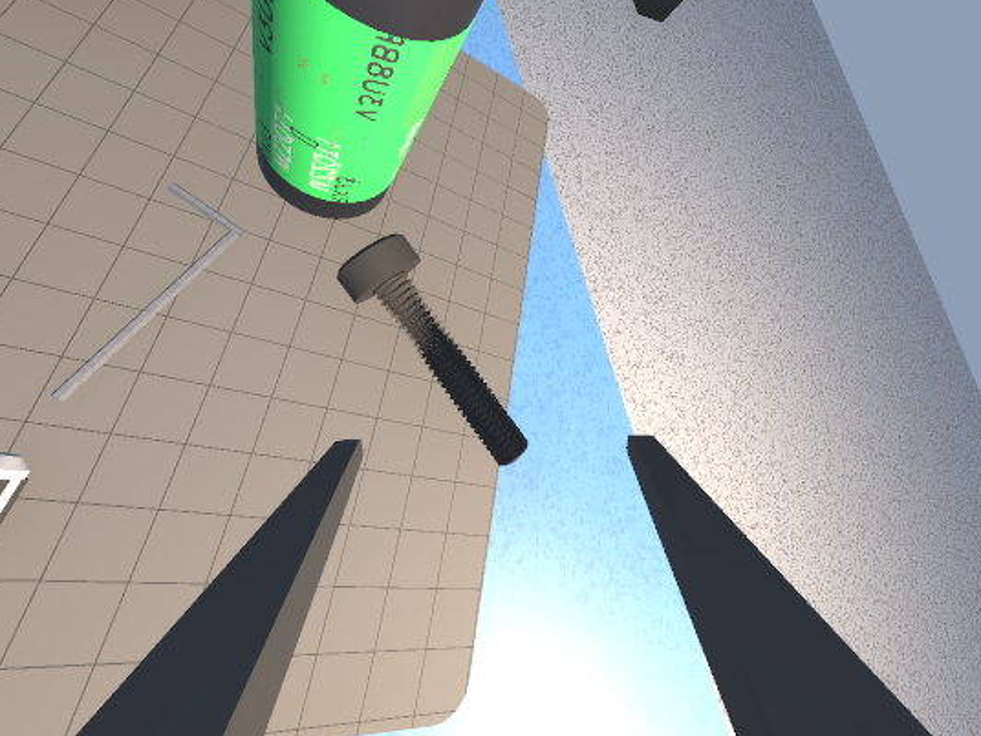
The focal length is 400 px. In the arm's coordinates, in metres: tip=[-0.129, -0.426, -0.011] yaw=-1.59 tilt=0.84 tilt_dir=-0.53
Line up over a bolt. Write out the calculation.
Bolt: pixel (431, 341)
Going straight down, the gripper lands at: (405, 438)
Error right in the image ≈ 0.002 m
Error up in the image ≈ 0.036 m
Image right, in the arm's axes = (cos(yaw), sin(yaw)) = (cos(-1.59), sin(-1.59)) = (-0.019, -1.000)
Image up, in the arm's axes = (-sin(yaw), cos(yaw)) = (1.000, -0.019)
Move = error right × image right + error up × image up = 0.002 × (-0.019, -1.000) + 0.036 × (1.000, -0.019) = (0.036, -0.003) m
Target = tip + move = (-0.129, -0.426) + (0.036, -0.003) = (-0.093, -0.429) m
Distance to move = √(0.036² + (-0.003)²) = 0.036 m
Already lined up (within 0.02 m)? 0.036 ≥ 0.02, so no
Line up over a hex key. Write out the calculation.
Hex key: pixel (160, 301)
Going straight down, the gripper lands at: (405, 438)
Error right in the image ≈ -0.085 m
Error up in the image ≈ 0.045 m
Image right, in the arm's axes = (cos(yaw), sin(yaw)) = (cos(-1.59), sin(-1.59)) = (-0.019, -1.000)
Image up, in the arm's axes = (-sin(yaw), cos(yaw)) = (1.000, -0.019)
Move = error right × image right + error up × image up = -0.085 × (-0.019, -1.000) + 0.045 × (1.000, -0.019) = (0.047, 0.084) m
Target = tip + move = (-0.129, -0.426) + (0.047, 0.084) = (-0.082, -0.342) m
Distance to move = √(0.047² + 0.084²) = 0.096 m
Already lined up (within 0.02 m)? 0.096 ≥ 0.02, so no
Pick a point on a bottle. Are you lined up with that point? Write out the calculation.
Bottle: pixel (361, 19)
Going straight down, the gripper lands at: (405, 438)
Error right in the image ≈ -0.042 m
Error up in the image ≈ 0.088 m
Image right, in the arm's axes = (cos(yaw), sin(yaw)) = (cos(-1.59), sin(-1.59)) = (-0.019, -1.000)
Image up, in the arm's axes = (-sin(yaw), cos(yaw)) = (1.000, -0.019)
Move = error right × image right + error up × image up = -0.042 × (-0.019, -1.000) + 0.088 × (1.000, -0.019) = (0.089, 0.040) m
Target = tip + move = (-0.129, -0.426) + (0.089, 0.040) = (-0.040, -0.386) m
Distance to move = √(0.089² + 0.040²) = 0.098 m
Lined up (within 0.02 m)? 0.098 ≥ 0.02, so no
